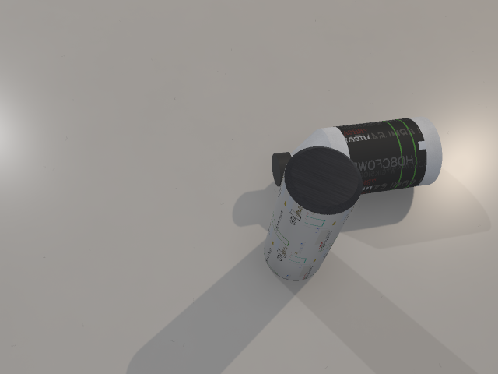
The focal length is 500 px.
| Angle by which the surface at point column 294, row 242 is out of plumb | 0° |
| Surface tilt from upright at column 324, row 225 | 0° |
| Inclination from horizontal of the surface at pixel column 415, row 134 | 2° |
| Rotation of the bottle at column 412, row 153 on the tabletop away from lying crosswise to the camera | 12° |
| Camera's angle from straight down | 31° |
